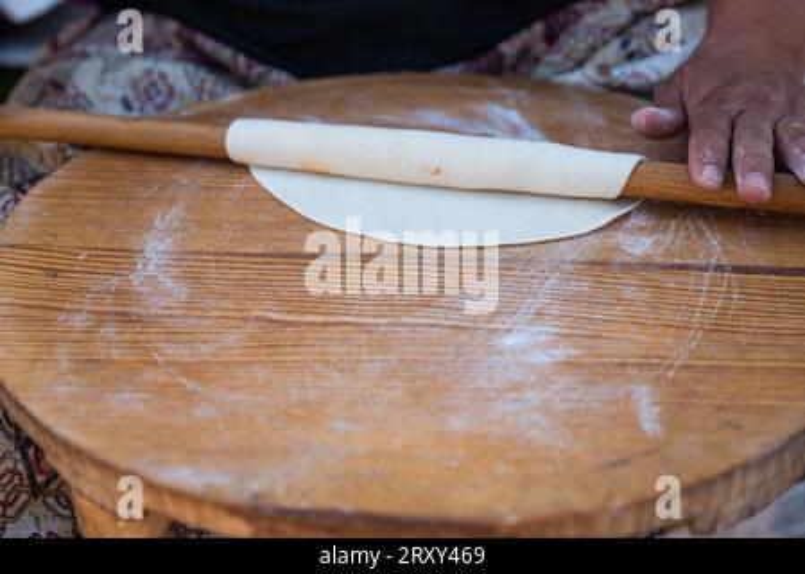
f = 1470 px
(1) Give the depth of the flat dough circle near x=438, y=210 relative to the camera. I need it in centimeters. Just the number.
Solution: 79.9
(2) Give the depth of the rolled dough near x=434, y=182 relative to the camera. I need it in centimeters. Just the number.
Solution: 81.3
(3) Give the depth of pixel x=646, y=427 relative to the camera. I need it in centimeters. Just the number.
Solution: 65.3
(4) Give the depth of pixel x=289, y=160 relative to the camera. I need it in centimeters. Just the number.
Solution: 83.4
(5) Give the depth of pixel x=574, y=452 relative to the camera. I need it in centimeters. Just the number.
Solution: 64.2
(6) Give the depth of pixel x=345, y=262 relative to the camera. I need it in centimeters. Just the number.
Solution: 75.5
